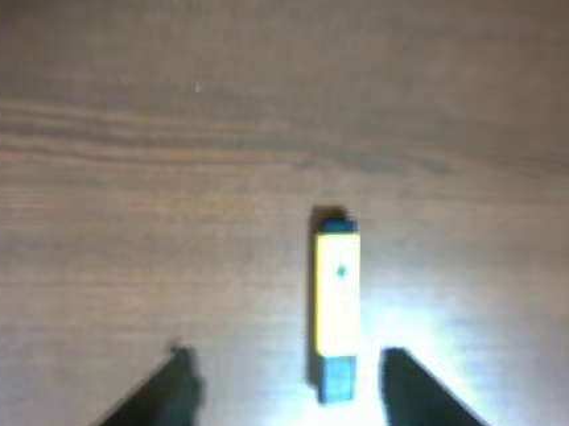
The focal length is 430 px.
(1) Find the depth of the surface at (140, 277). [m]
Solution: The camera is 0.25 m from the surface at (140, 277).
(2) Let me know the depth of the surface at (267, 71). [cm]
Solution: 25 cm, roughly.
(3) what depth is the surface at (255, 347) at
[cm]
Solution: I'd say 27 cm.
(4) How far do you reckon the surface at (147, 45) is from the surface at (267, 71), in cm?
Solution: 7 cm
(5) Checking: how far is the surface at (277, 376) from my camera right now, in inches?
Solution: Somewhere near 11 in.
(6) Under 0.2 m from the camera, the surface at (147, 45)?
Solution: no
